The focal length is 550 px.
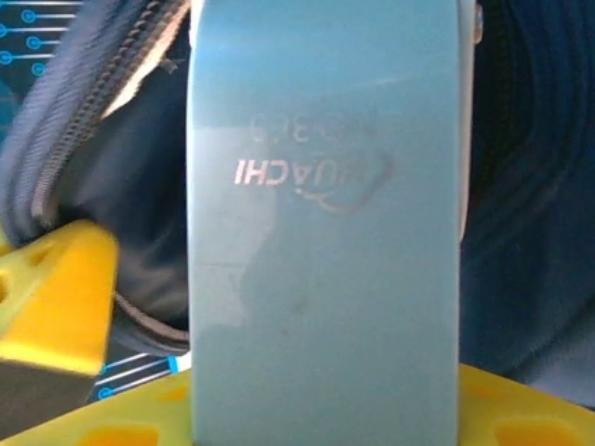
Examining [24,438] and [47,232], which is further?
[47,232]

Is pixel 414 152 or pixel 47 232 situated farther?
pixel 47 232

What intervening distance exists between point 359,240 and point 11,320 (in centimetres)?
9.8

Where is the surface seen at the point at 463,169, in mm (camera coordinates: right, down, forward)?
(21, -7, 68)

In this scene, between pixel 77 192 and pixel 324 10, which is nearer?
pixel 324 10

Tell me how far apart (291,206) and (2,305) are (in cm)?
9.7

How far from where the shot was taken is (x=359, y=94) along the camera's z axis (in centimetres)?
6.5

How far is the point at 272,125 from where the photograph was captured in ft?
0.218

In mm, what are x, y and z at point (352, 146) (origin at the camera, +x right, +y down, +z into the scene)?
(7, -9, 65)

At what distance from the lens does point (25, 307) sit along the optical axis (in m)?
0.131

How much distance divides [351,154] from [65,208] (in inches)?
3.85

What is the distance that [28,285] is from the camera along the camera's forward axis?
0.441 ft

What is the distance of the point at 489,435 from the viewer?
2.65 inches

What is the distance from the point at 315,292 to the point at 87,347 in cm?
9.8

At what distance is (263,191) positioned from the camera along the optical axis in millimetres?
67

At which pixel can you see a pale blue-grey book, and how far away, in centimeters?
[330, 169], 6.6 centimeters

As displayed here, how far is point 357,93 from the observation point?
0.213ft

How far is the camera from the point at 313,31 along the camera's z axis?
0.218ft
